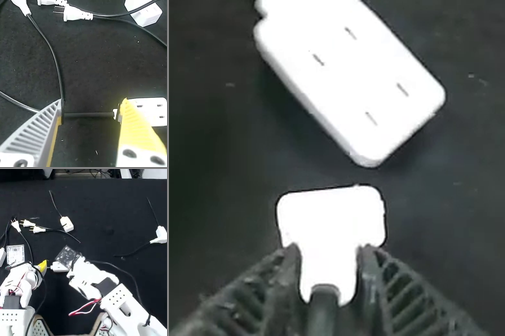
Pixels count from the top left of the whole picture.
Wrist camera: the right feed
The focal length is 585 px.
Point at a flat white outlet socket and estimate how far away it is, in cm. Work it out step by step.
Pixel: (351, 85)
Edges: (298, 100), (382, 22)
Size in pixels = √((382 − 298)² + (100 − 22)²) = 115 px
Actual size ≈ 3.2 cm
Depth = focal length × actual size / size in pixels = 585 × 3.2 / 115 = 16.3 cm
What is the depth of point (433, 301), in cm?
10.7
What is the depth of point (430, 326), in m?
0.10
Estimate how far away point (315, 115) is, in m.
0.17
